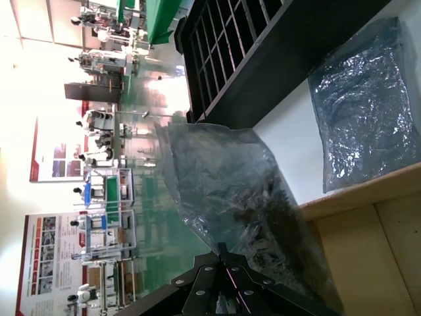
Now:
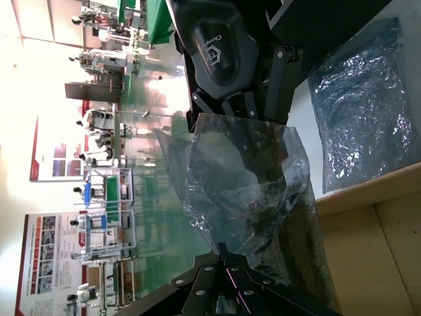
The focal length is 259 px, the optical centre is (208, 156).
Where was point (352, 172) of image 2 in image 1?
[352, 171]
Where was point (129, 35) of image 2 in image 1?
[128, 36]
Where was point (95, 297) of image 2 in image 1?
[95, 297]
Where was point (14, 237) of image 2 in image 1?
[14, 238]
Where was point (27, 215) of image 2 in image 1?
[27, 216]
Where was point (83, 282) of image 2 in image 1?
[83, 282]
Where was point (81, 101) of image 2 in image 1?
[80, 102]
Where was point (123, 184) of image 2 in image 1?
[123, 184]
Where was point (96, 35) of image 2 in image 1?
[95, 35]
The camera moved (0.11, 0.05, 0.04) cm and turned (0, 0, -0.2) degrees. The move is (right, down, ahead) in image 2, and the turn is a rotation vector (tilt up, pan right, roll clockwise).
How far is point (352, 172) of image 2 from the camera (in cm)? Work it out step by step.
Same point in image 1: (352, 171)
Lens distortion: small
With the camera's turn undone = (352, 171) rotated by (0, 0, 0.2) degrees = (352, 172)
Shift in x = 352 - 352 = 0 px, too small to triangulate
Depth by eye: about 39.9 cm
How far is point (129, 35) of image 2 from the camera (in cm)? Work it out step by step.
Same point in image 1: (128, 36)
Lens distortion: small
With the camera's turn undone = (128, 36) rotated by (0, 0, 0.2) degrees = (128, 36)
Shift in x = 128 - 129 = -1 px, too small to triangulate
Depth by eye: about 534.3 cm
